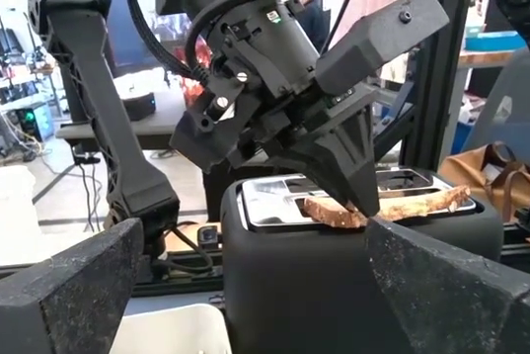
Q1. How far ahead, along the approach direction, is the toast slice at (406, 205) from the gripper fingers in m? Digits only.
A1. 0.128

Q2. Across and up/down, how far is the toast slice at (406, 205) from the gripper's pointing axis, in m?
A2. right by 0.126, then down by 0.046

